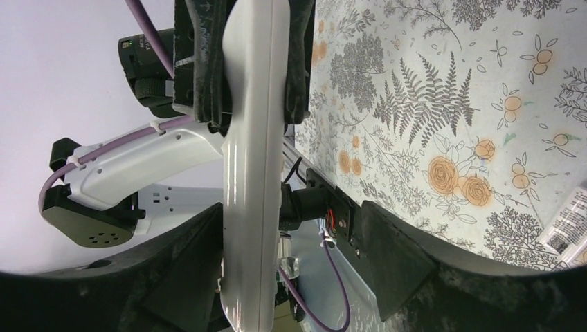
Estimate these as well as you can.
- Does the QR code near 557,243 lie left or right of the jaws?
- Confirmed: right.
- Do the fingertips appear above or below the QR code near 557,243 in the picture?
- In the picture, the fingertips are above the QR code near 557,243.
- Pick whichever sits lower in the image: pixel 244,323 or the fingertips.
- In the image, pixel 244,323 appears lower than the fingertips.
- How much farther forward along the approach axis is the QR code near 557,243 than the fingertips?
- 1.3 centimeters along the approach axis.
